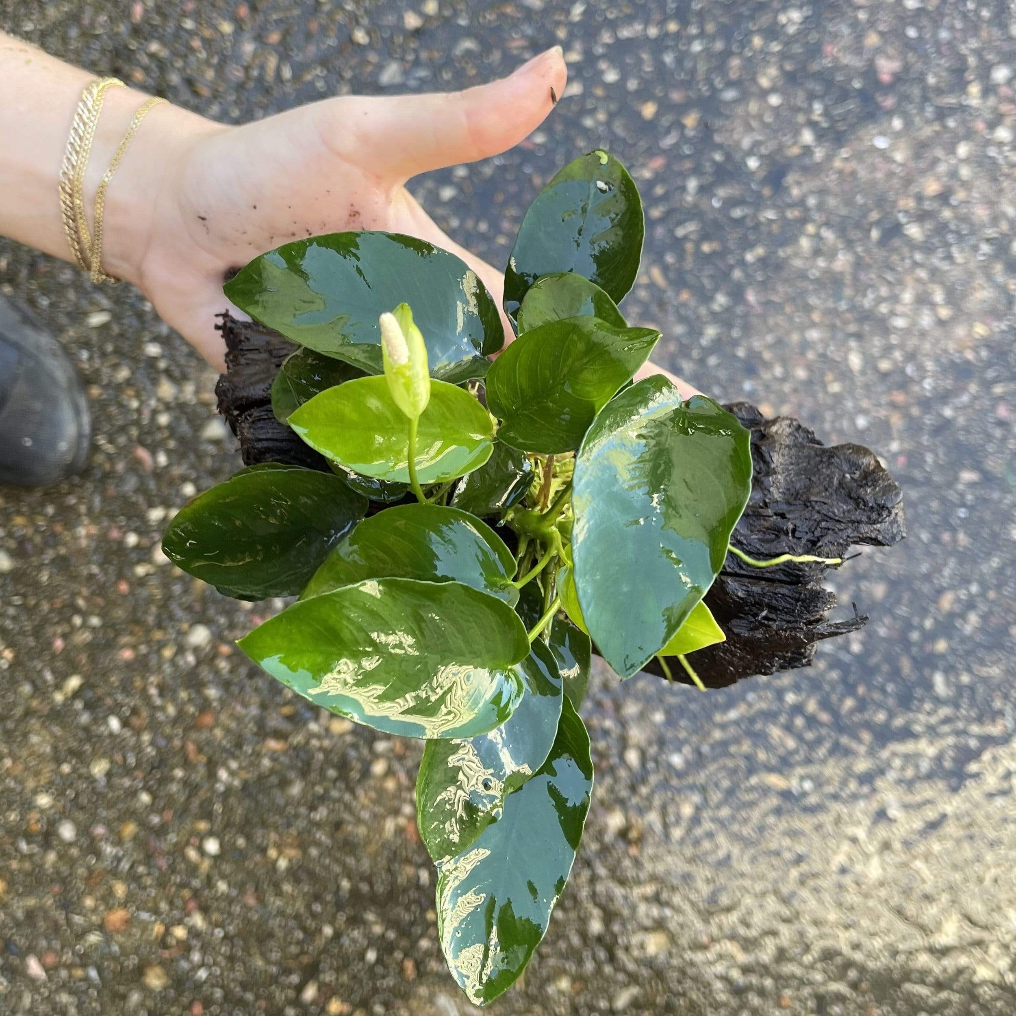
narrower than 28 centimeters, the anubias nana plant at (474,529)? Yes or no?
Yes
